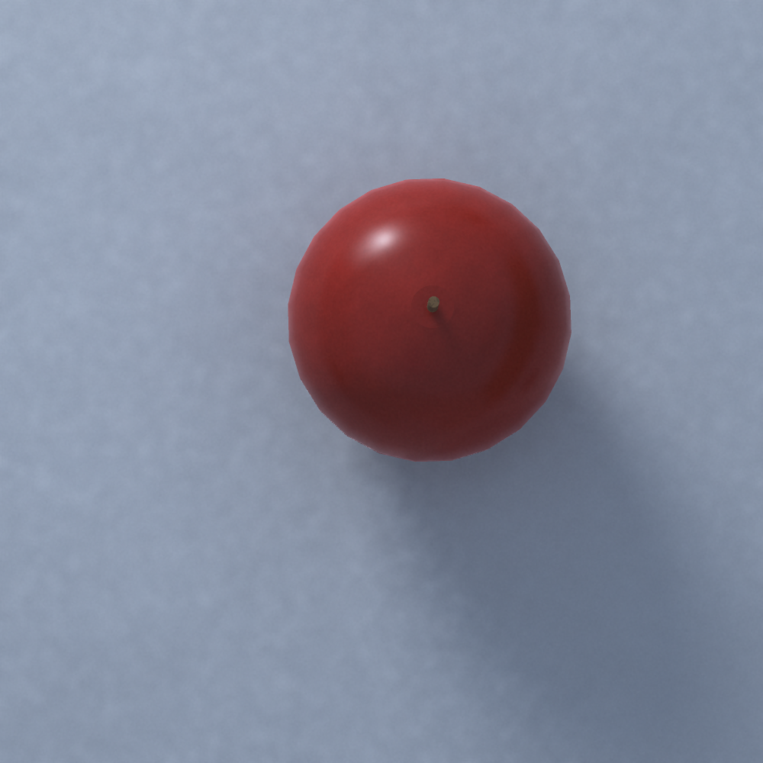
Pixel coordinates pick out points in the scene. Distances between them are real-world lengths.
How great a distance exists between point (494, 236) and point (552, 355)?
3.1 cm

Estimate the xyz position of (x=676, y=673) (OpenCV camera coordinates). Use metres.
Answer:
(0.074, 0.073, 0.554)

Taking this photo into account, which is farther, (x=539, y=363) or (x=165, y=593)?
(x=165, y=593)

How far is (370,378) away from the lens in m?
0.50

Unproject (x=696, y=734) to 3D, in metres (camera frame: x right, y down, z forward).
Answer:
(0.079, 0.088, 0.552)

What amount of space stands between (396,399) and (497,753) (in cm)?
10.5

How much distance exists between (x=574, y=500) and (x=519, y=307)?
7.3cm

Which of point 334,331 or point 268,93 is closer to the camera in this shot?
point 334,331

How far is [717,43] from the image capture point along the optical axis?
22.25 inches

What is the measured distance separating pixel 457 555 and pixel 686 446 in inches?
2.52

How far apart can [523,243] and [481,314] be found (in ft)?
0.07

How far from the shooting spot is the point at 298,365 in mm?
521

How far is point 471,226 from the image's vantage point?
504mm

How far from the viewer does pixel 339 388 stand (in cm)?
50.8

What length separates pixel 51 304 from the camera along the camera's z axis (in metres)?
0.56

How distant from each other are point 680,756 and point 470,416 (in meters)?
0.11

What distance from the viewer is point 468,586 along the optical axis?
0.56 meters

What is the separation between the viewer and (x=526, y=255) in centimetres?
50.8

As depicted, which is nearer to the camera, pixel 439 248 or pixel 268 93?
pixel 439 248

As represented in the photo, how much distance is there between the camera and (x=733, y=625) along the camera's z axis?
55.4cm

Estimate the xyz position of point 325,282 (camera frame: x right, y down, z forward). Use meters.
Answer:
(-0.013, -0.023, 0.507)
